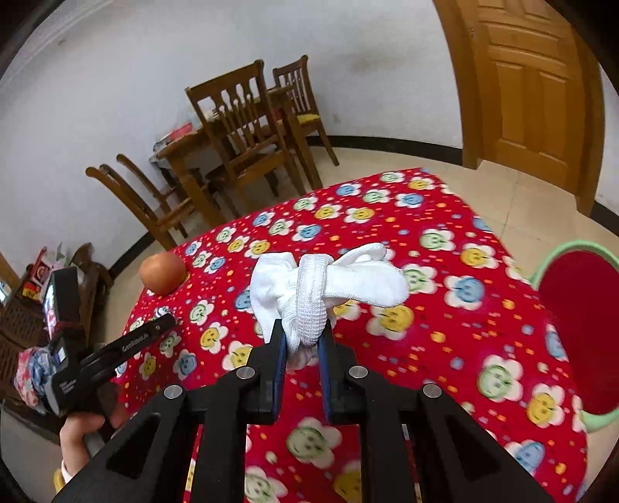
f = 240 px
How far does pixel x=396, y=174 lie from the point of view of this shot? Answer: roughly 34.6 cm
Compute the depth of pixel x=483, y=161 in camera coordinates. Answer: roughly 120.7 cm
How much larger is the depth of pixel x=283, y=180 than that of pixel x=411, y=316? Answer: roughly 170.1 cm
